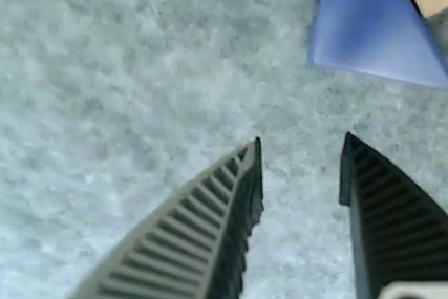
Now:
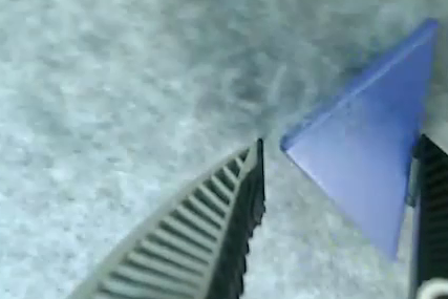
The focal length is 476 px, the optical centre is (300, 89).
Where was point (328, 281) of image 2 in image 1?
[281, 253]
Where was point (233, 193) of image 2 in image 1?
on the gripper
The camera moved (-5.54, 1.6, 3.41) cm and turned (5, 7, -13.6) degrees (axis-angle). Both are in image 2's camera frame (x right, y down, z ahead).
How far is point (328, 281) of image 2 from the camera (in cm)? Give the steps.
Match in image 1: (281, 253)
Lens distortion: small
With the camera's turn undone = (281, 253) rotated by (-5, -7, 13.6) degrees = (176, 287)
Shift in x = 176 - 328 = -152 px
Pixels from centre = 176 - 300 = -124 px
Depth = (focal length × move right - pixels from centre × move ahead) / shift = (476 × (-5.54) - (-124) × 3.41) / (-152) = (-2637.04 - (-422.84)) / (-152) = -2214.2 / (-152) = 14.6 cm
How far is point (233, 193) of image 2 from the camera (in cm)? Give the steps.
Match in image 1: it moves with the camera, so can't triangulate
Estimated depth ≈ 10.1 cm
